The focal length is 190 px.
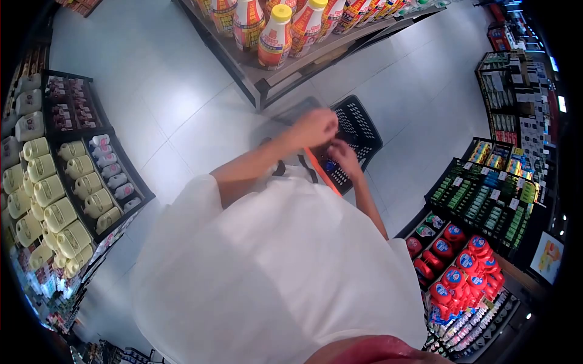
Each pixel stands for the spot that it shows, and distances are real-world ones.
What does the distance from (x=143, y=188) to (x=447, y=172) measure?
10.648 feet

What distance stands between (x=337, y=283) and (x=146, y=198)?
1.64 metres

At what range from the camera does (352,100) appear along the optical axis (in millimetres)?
1003

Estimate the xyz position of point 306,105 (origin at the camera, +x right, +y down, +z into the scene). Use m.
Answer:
(0.163, -0.539, 1.475)

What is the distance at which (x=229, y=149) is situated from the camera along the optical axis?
1.40 m

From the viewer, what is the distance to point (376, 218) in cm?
45.8

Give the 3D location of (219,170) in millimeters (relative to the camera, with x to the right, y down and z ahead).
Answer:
(-144, -1, 390)

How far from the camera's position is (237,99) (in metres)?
1.30

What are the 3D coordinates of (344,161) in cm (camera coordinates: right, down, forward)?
(16.9, -3.0, 52.5)

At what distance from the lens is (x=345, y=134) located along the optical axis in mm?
1362

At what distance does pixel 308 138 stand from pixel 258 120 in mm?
1035

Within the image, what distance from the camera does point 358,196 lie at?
496mm

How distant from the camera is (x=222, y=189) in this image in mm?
393

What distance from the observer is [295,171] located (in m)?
0.57

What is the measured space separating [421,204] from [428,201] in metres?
0.11

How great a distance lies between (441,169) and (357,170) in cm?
208.6

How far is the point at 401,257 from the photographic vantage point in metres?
0.30
